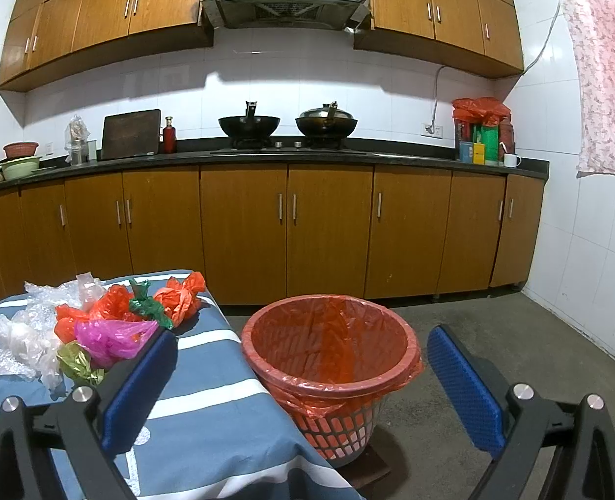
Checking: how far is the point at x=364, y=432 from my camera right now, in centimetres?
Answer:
43.3 centimetres.
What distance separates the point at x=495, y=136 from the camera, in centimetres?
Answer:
157.0 centimetres.
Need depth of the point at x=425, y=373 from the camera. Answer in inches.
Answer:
40.4 inches.
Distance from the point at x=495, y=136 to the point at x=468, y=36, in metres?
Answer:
0.667 metres.
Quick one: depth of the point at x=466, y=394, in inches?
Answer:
3.2 inches.
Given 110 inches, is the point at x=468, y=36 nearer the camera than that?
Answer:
Yes.
